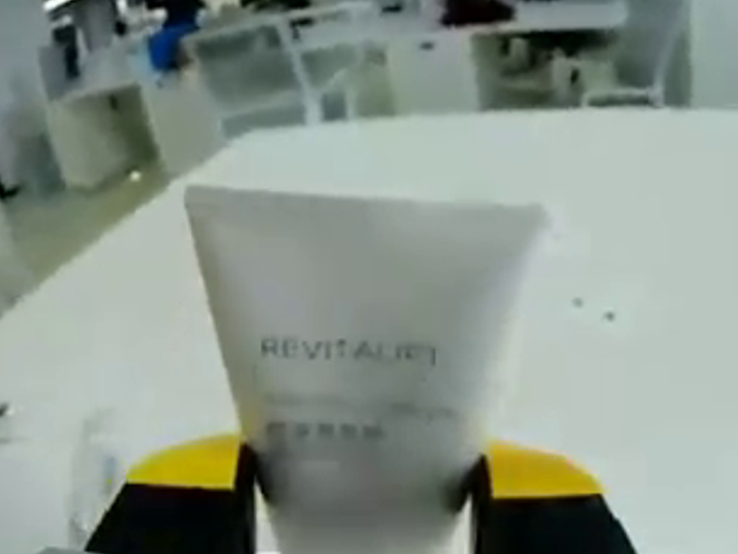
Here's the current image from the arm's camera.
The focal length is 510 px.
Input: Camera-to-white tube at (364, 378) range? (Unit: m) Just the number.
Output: 0.09
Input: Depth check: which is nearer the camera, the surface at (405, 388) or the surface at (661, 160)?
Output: surface at (405, 388)
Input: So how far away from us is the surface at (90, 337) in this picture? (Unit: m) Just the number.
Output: 0.50
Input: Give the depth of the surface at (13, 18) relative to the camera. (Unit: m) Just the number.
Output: 3.19
